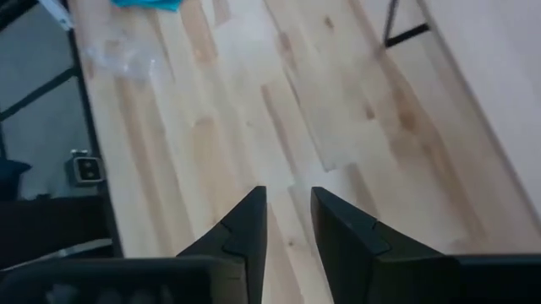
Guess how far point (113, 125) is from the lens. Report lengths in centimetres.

49

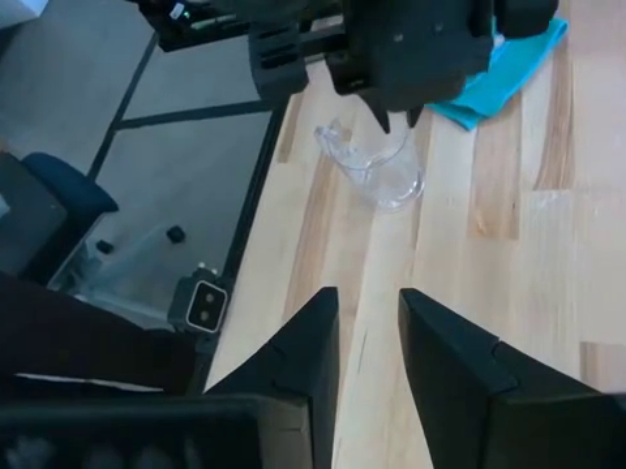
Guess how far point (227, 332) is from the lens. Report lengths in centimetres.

43

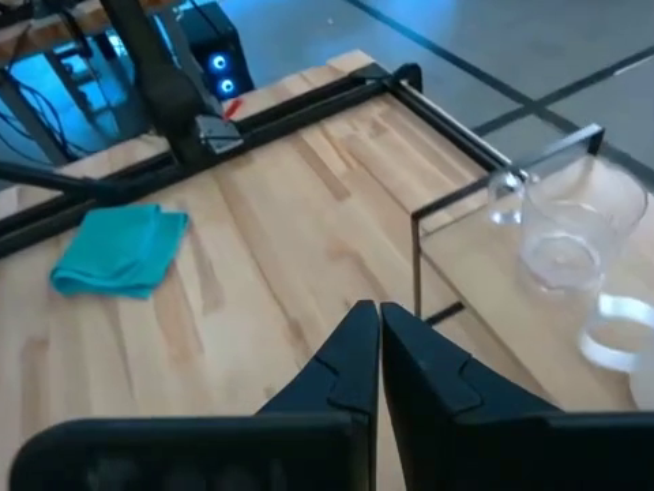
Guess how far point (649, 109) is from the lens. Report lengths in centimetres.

192

